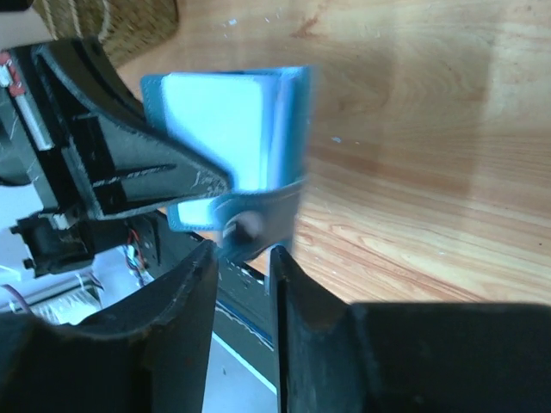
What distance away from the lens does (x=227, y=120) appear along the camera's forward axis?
0.200 metres

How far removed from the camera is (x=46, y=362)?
0.040 m

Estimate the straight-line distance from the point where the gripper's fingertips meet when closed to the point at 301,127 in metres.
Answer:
0.089

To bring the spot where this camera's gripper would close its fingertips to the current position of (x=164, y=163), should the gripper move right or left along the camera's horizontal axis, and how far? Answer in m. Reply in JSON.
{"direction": "left", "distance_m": 0.052}

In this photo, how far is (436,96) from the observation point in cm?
18.5

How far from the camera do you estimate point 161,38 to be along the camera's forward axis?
0.339m

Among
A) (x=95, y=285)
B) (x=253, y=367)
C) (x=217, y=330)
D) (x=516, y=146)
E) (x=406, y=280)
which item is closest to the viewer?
(x=516, y=146)

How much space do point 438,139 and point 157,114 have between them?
0.152m

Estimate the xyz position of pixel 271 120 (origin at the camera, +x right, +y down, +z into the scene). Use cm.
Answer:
(-0.2, -4.5, 19.5)

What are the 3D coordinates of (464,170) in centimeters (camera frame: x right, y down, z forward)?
(9.3, -1.8, 18.6)

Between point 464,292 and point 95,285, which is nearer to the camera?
point 464,292

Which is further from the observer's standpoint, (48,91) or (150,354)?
(48,91)

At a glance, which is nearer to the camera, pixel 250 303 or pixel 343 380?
pixel 343 380

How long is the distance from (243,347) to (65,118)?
0.304 m

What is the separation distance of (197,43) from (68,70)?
0.514 feet

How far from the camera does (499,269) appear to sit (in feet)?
0.616

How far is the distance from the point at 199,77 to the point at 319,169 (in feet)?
0.341

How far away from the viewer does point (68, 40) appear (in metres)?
0.189

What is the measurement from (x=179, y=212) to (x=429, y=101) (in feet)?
0.526

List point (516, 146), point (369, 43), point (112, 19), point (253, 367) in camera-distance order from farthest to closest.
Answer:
point (253, 367)
point (112, 19)
point (369, 43)
point (516, 146)

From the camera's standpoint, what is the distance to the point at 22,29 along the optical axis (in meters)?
0.187

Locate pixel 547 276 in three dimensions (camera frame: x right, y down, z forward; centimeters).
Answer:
(12.4, 3.2, 17.4)

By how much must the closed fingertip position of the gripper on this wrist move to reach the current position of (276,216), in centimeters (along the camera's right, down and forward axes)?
(1.4, -1.2, 5.5)

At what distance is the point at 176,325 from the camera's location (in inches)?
3.33

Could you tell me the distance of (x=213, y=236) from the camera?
0.397m

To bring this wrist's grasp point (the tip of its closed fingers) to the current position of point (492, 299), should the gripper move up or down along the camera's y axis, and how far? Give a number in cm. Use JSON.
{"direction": "down", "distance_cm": 3.1}
